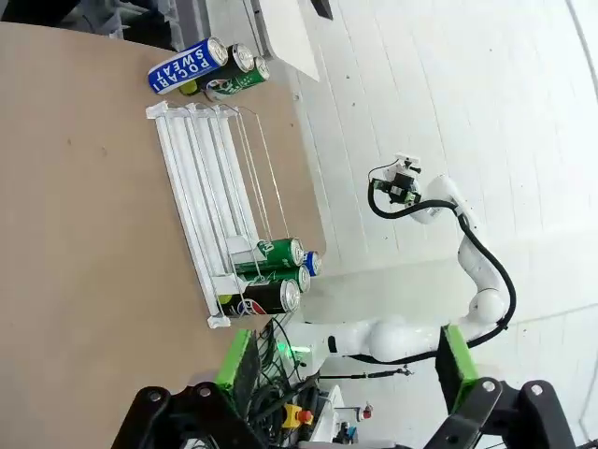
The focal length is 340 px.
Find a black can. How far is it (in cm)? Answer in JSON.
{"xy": [239, 63], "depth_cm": 50.8}
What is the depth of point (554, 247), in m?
1.638
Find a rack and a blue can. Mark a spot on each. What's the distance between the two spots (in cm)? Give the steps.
Rack: pixel (202, 136), depth ≈ 59.1 cm
Blue can: pixel (312, 261), depth ≈ 64.7 cm
Difference in the image plane ≈ 30.9 cm
Depth difference = 64.7 - 59.1 = 5.6 cm
Distance = √(difference in the image plane² + depth difference²) = √(30.9² + 5.6²) = 31.4 cm
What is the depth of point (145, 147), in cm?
46.4
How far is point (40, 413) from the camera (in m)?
0.244
